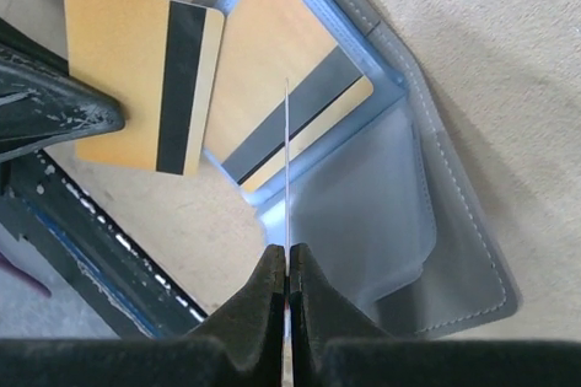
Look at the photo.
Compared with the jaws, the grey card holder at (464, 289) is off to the right.
